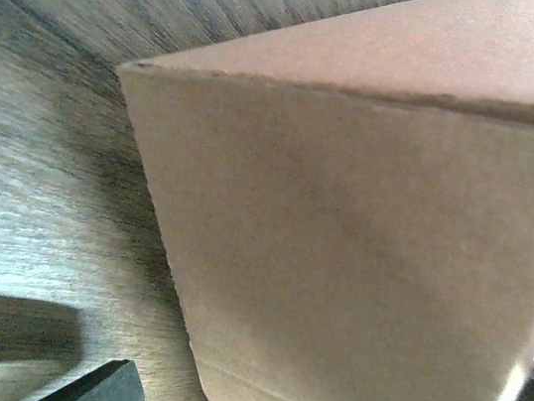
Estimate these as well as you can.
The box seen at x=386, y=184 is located 2.4 in from the end effector's fingertips.
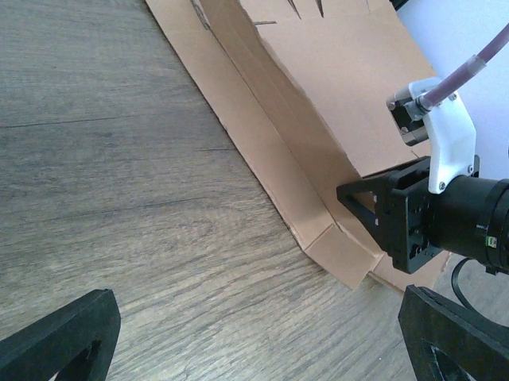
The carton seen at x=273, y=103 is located 10.3 in from the end effector's fingertips.
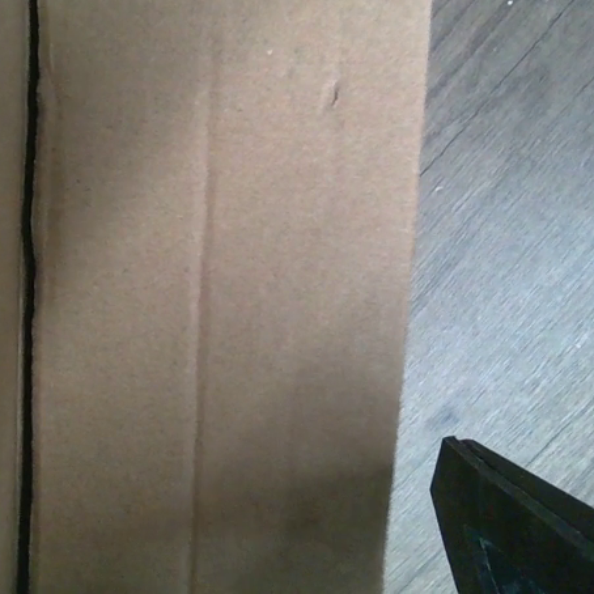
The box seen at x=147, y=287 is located 1.7 in from the end effector's fingertips.
